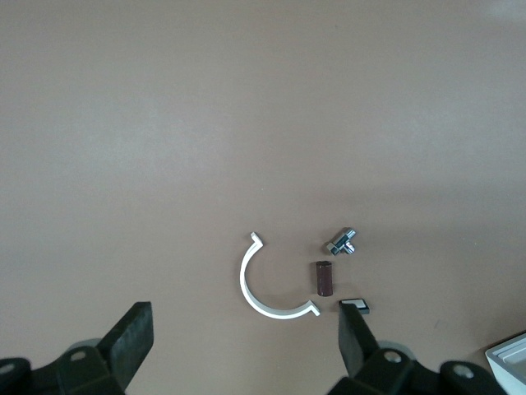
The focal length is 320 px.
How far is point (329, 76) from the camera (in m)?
0.58
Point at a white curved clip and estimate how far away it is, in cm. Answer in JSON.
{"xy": [280, 314], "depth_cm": 60.9}
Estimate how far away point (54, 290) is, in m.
0.61
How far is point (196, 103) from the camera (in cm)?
57.7
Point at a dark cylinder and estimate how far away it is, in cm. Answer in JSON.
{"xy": [324, 267], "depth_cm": 59.0}
